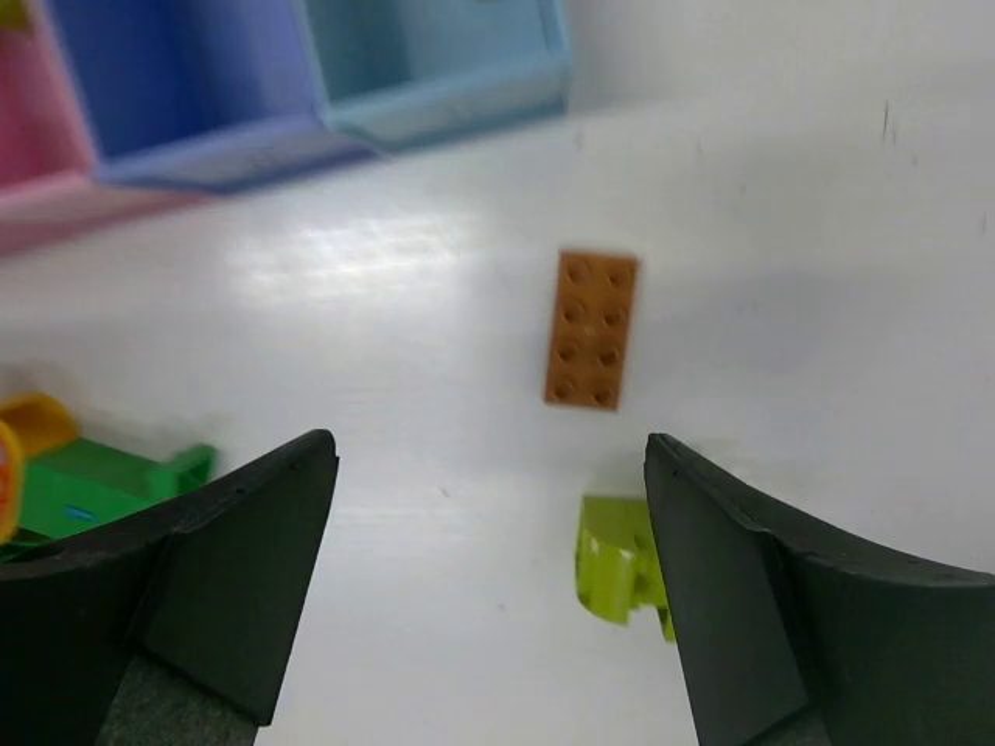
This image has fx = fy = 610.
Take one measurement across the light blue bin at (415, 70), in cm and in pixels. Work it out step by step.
Real span: about 7.4 cm
Edges: (322, 76), (569, 76)
Span in the image = 569 - 322 = 247 px
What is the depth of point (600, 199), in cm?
24.4
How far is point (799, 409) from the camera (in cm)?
25.5
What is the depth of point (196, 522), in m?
0.089
